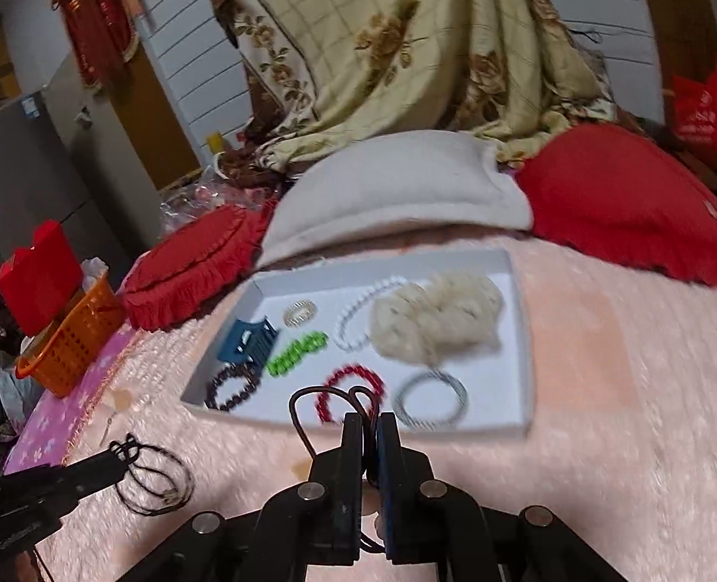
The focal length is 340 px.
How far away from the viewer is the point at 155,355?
46.9cm

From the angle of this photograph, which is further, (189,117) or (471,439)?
(189,117)

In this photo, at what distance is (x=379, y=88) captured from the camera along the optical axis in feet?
2.70

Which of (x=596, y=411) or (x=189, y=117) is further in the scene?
(x=189, y=117)

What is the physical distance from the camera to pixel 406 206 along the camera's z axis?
0.42m

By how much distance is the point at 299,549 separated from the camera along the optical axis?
5.7 cm

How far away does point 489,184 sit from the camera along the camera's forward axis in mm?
389

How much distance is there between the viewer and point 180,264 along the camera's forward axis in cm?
50.7

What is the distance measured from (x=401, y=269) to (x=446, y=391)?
169 millimetres

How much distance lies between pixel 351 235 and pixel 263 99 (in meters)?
0.76

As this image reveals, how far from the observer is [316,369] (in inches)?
13.03

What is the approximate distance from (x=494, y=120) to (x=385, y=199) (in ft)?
2.08

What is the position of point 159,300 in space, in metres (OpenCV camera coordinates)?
(-0.330, 0.006, 0.494)

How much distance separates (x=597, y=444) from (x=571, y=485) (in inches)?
1.50

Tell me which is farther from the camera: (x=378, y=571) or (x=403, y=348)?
(x=403, y=348)

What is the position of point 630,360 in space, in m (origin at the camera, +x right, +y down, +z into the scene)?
(0.235, 0.050, 0.217)

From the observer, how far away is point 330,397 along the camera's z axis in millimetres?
295

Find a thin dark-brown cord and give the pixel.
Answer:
[294, 409]
